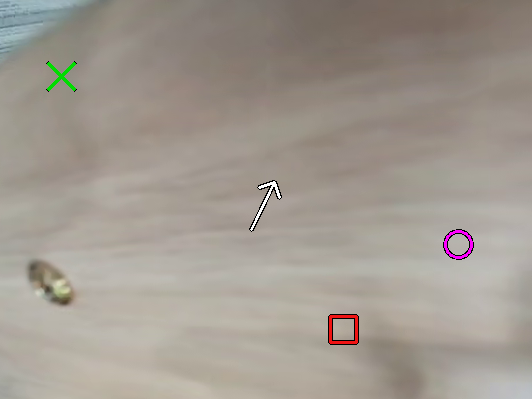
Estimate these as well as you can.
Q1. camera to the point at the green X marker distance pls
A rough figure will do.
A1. 9 centimetres

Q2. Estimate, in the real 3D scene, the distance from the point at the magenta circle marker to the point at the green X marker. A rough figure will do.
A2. 12 centimetres

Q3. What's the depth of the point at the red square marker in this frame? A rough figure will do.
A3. 8 centimetres

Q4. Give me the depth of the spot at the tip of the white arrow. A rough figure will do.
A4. 8 centimetres

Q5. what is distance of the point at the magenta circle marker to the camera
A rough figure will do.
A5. 6 centimetres

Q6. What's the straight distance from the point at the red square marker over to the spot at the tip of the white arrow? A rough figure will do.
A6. 5 centimetres

